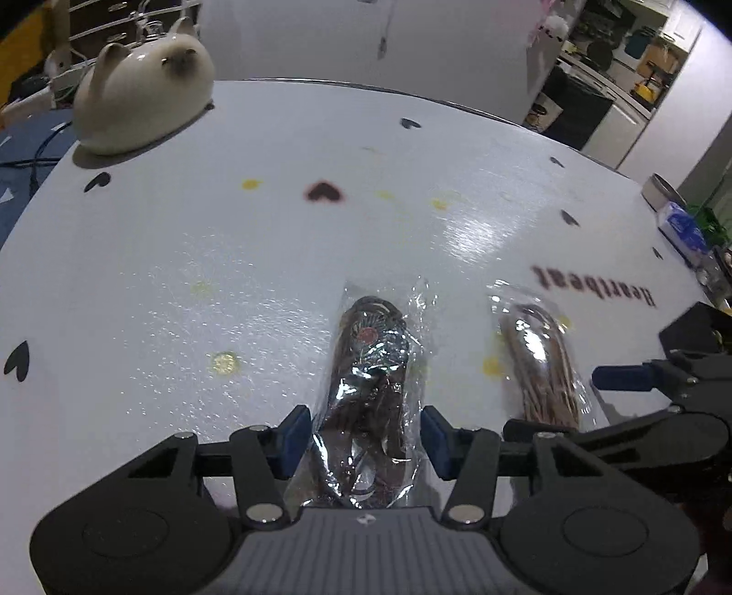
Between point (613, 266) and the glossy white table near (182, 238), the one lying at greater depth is point (613, 266).
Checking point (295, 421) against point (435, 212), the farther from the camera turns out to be point (435, 212).
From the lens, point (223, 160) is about 25.9 cm away.
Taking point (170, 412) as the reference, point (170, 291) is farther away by 3.4 cm.
